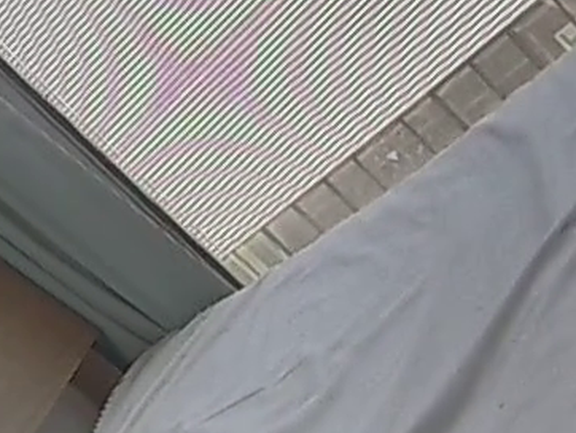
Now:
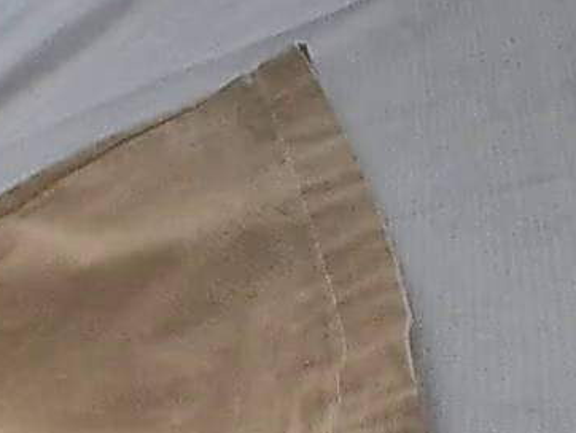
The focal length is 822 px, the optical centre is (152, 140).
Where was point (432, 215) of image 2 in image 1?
out of view
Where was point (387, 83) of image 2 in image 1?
out of view
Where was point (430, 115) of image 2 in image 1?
out of view
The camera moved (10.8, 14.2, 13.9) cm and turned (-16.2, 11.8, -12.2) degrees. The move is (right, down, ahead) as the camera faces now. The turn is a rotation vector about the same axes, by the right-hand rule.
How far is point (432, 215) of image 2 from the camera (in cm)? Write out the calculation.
In image 1: out of view, so can't triangulate
Depth by eye: about 23.0 cm
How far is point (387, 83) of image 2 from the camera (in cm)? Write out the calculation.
In image 1: out of view, so can't triangulate
Depth by eye: about 29.9 cm
